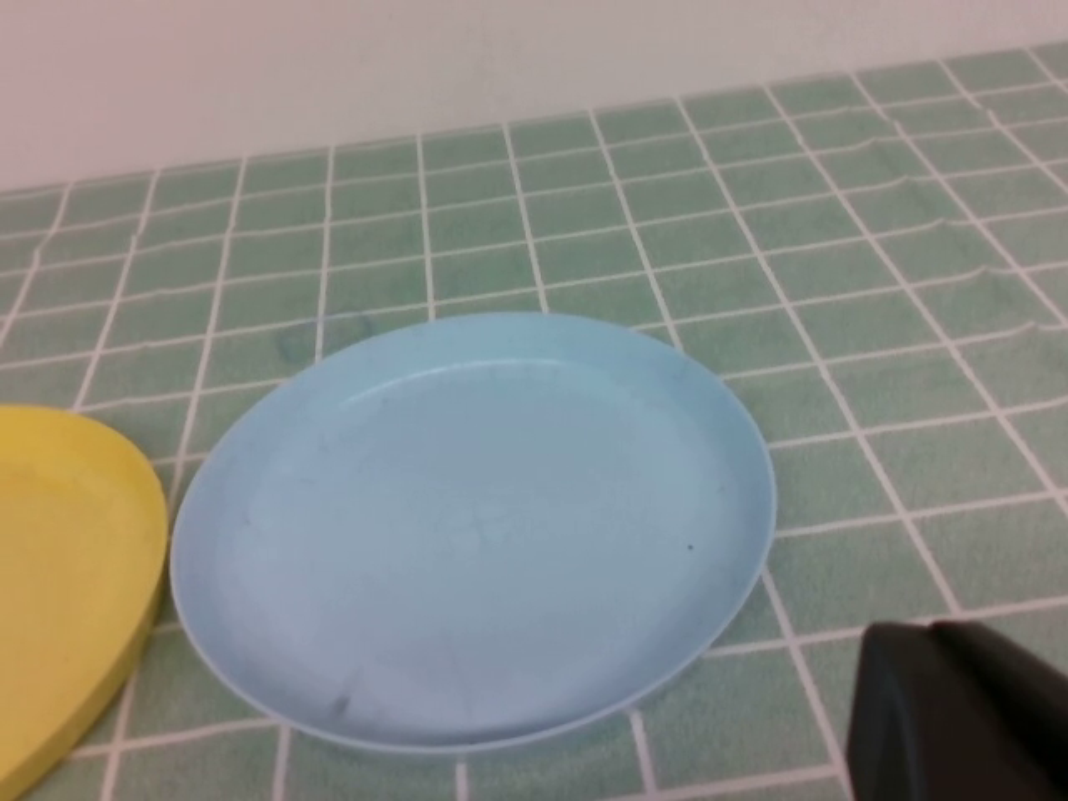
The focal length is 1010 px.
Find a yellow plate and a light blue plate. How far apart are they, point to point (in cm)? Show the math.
Yellow plate: pixel (84, 508), depth ≈ 35.4 cm
Light blue plate: pixel (488, 524), depth ≈ 33.4 cm
Offset across the image ≈ 14.1 cm
Depth offset = 35.4 - 33.4 = 2.0 cm
Distance = √(offset across the image² + depth offset²) = √(14.1² + 2.0²) = 14.2 cm
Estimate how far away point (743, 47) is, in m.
0.525
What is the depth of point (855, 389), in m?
0.368
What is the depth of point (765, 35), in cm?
52.2
